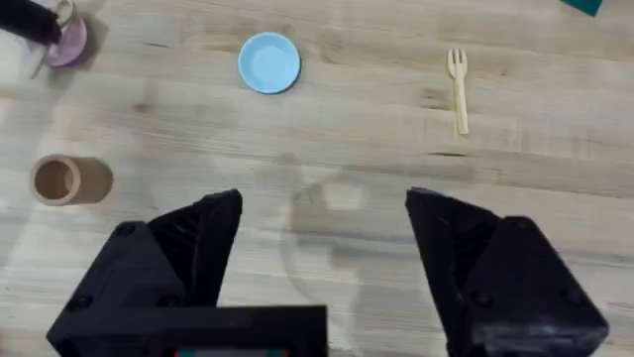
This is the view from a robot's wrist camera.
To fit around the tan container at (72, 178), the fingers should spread 5.5 cm.
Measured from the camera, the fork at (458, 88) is 47.8 cm away.
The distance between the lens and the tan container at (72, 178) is 44.0 cm.
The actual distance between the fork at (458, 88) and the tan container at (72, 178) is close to 49.9 cm.
